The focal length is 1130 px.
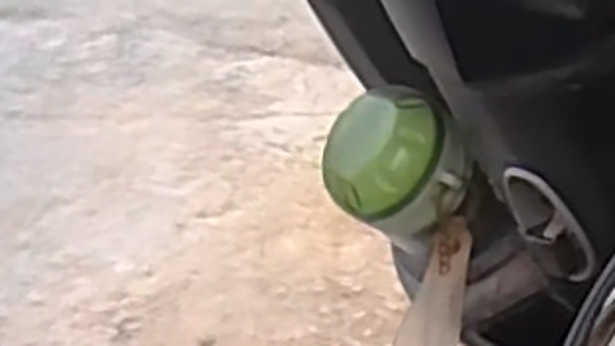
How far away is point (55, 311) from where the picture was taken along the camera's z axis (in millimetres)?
1948

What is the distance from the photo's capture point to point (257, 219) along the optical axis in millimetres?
2354

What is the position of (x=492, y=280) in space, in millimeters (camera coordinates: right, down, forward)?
(92, 54, 556)

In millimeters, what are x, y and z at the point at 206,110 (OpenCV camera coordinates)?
(-252, -157, 2862)

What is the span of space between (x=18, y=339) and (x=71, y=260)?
0.841ft

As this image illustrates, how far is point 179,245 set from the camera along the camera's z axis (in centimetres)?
209.2

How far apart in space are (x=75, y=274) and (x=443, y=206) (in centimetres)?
159.7

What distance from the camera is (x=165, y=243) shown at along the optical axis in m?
2.078

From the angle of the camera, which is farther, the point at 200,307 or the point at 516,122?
the point at 200,307

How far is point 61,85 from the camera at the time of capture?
2.921m

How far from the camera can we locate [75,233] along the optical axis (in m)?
2.185

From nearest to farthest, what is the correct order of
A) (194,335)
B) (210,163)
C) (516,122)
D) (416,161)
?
(516,122), (416,161), (194,335), (210,163)

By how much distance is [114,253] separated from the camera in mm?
2112

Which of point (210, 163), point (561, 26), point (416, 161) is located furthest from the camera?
point (210, 163)

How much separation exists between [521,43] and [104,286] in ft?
5.587

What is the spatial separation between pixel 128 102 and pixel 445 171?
236.7 centimetres

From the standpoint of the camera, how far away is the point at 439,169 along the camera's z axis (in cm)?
53.2

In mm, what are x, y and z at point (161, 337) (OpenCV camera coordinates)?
(-245, 277, 1916)

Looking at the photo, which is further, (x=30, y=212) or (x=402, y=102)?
(x=30, y=212)

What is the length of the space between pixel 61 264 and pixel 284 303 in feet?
1.375

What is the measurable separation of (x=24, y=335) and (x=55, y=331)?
51 mm

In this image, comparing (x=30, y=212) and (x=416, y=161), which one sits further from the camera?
(x=30, y=212)

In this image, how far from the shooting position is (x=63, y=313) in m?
1.951
